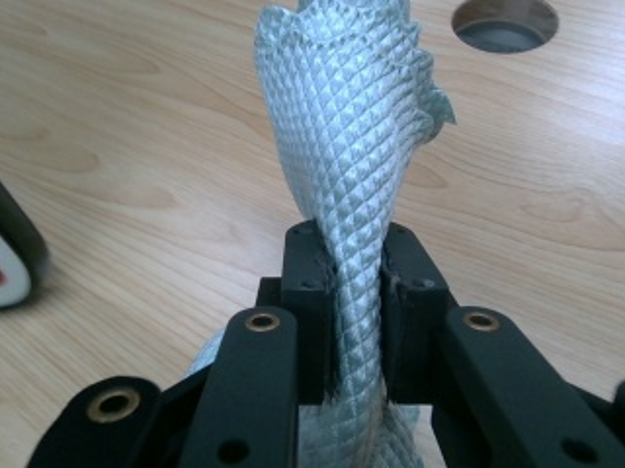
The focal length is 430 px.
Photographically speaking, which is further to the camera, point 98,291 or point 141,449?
point 98,291

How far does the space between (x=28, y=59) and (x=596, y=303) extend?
309mm

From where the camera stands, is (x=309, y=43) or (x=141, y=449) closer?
(x=141, y=449)

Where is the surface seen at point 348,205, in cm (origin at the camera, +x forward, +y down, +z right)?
(8.5, -0.6, 0.7)

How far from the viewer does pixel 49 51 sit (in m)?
0.249

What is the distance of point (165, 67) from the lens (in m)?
0.225

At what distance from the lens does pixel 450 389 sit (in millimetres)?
69

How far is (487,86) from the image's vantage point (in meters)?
0.186

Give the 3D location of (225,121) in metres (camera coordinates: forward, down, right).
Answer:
(0.198, -0.052, -0.041)

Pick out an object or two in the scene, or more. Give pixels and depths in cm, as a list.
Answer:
- cloth [358,147]: 8.4 cm

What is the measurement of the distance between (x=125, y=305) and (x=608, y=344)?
162mm

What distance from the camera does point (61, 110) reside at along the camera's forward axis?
0.220 metres

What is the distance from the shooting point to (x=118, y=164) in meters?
0.194

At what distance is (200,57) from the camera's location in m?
0.225

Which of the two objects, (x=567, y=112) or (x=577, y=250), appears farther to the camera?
(x=567, y=112)

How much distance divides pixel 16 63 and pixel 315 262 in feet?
0.865

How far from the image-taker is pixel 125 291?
16.2cm

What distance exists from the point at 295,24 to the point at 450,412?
77 millimetres
